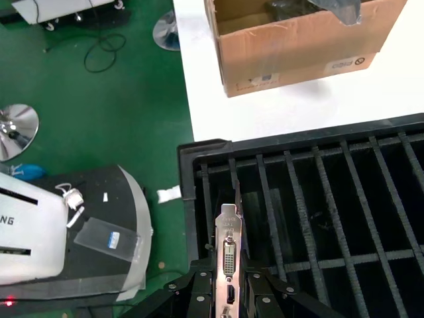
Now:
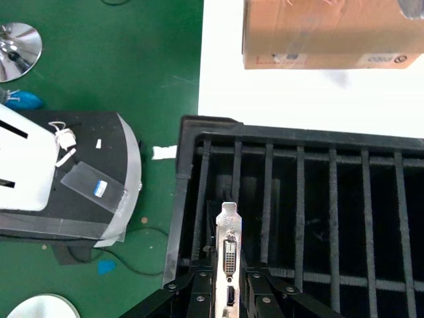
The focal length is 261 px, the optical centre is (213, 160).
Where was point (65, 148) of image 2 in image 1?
[74, 208]
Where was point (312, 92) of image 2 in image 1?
[289, 105]
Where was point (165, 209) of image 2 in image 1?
[180, 249]
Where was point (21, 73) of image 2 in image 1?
[21, 148]
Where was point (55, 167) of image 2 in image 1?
[67, 228]
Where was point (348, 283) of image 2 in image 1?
[361, 262]
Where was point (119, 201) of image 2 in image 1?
[134, 249]
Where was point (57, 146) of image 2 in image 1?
[66, 207]
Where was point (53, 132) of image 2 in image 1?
[61, 195]
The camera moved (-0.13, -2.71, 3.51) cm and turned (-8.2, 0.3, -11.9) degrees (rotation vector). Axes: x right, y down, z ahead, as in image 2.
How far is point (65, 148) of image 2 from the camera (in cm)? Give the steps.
In image 1: (74, 208)
Lens distortion: small
Corrected for the turn = (74, 208) rotated by (8.2, -0.3, 11.9) degrees = (70, 141)
Disparity in y = 141 − 148 = -7 px, too small to triangulate
Estimated depth ≈ 93.3 cm
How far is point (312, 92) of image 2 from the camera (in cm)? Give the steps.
In image 1: (289, 105)
Lens distortion: small
Corrected for the turn = (289, 105) rotated by (8.2, -0.3, 11.9) degrees = (304, 83)
Disparity in y = 83 − 92 = -9 px, too small to triangulate
Estimated depth ≈ 49.0 cm
